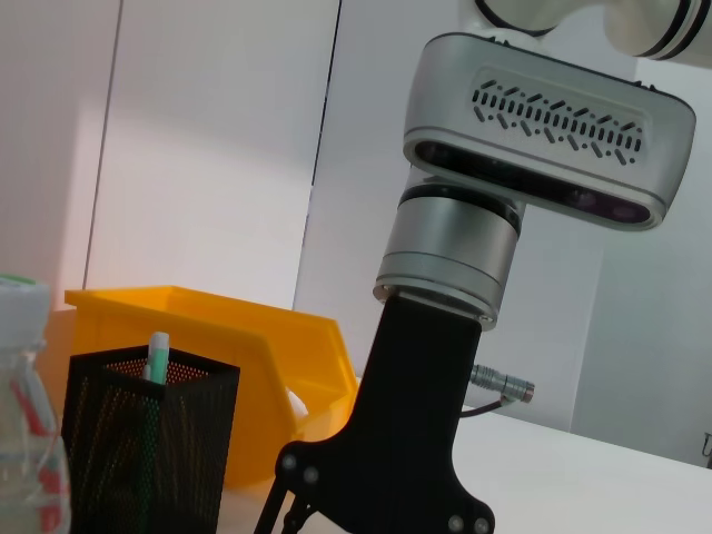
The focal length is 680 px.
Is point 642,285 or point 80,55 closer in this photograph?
point 80,55

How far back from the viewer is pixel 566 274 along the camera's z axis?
87.1 cm

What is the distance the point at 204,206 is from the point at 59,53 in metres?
0.24

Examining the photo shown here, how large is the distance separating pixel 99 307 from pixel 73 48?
0.715 ft

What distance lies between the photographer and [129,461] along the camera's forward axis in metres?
0.38

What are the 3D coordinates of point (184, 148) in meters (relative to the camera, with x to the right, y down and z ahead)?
(-0.172, -0.128, 0.715)

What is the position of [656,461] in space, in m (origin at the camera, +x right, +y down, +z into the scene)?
(0.346, 0.215, 0.767)

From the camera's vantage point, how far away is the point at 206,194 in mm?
762

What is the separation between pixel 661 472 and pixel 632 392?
1907 mm

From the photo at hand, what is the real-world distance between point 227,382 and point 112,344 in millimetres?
169

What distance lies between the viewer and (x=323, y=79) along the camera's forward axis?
962 millimetres

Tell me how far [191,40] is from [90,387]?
43.1 centimetres

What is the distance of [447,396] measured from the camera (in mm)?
290

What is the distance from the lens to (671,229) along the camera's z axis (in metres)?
2.43

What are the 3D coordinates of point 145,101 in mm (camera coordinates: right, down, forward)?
(-194, -161, 652)

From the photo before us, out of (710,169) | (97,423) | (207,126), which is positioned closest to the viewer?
(97,423)

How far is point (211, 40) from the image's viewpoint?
0.72m

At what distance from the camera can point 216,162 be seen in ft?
2.52

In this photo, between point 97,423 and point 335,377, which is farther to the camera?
point 335,377

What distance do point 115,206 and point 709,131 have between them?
230.2 cm

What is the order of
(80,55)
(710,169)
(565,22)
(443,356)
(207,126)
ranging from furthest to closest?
(710,169)
(565,22)
(207,126)
(80,55)
(443,356)

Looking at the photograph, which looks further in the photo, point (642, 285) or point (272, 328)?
point (642, 285)

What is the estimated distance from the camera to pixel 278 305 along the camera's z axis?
96.0 centimetres
